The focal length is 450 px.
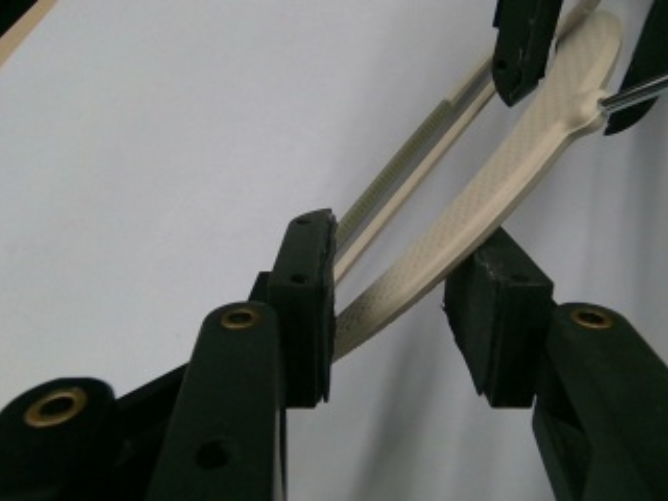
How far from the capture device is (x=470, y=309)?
90mm

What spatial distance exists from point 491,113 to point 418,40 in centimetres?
7.3

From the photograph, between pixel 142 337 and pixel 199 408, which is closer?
pixel 199 408

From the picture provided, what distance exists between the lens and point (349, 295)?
188 mm

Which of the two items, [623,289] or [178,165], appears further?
[178,165]

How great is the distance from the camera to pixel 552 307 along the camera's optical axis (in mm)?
76

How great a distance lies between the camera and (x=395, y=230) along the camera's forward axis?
0.648 ft

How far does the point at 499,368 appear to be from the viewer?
0.262 feet

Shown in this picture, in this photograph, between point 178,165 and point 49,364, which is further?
point 178,165

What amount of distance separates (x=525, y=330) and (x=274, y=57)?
258mm

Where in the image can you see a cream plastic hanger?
(504, 174)

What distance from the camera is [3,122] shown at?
1.077 ft

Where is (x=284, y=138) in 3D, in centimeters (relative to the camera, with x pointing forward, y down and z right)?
(24.5, -6.0, -2.6)

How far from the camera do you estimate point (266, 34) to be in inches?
11.81

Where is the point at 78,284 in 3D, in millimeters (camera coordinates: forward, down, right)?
(231, 17, -126)

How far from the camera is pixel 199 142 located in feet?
0.860

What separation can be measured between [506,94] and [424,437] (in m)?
0.115

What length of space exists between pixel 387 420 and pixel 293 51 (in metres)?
0.227
